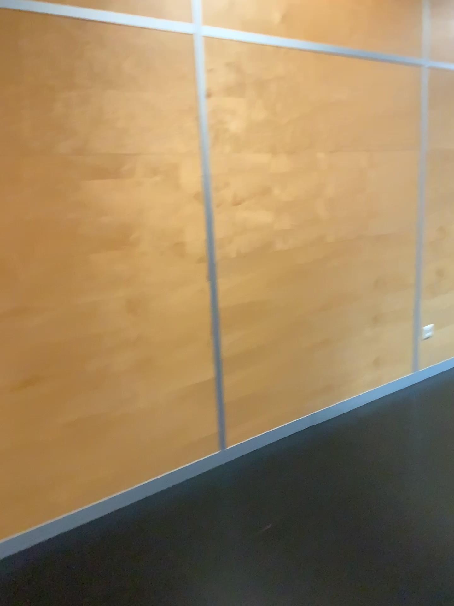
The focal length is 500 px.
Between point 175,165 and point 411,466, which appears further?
point 411,466

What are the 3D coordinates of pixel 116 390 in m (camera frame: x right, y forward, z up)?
(-0.48, 2.22, -0.41)

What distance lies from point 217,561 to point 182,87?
77.1 inches

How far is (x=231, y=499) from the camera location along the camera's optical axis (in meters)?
2.34

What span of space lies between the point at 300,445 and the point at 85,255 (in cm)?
160

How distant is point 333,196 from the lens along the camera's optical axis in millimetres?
2877

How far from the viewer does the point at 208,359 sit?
2.51 m

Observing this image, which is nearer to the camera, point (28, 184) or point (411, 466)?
point (28, 184)

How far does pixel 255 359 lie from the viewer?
2699 millimetres

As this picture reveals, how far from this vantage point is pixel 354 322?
3.14 metres

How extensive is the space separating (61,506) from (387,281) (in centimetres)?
232

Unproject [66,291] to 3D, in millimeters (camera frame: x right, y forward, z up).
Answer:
(-642, 2023, 21)

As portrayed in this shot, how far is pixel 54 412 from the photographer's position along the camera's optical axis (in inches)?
81.1

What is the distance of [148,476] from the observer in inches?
93.7

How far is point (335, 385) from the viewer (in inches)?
123

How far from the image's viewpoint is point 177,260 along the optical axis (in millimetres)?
2324

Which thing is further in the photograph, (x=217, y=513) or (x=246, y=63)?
(x=246, y=63)

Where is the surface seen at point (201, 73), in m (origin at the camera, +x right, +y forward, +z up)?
(-0.11, 2.25, 1.00)

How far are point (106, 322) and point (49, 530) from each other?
902mm

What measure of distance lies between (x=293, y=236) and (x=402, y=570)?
1621 millimetres

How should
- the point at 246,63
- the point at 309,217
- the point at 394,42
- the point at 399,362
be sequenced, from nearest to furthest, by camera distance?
the point at 246,63, the point at 309,217, the point at 394,42, the point at 399,362

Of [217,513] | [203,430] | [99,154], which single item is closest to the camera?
[99,154]

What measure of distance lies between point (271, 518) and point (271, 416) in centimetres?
71
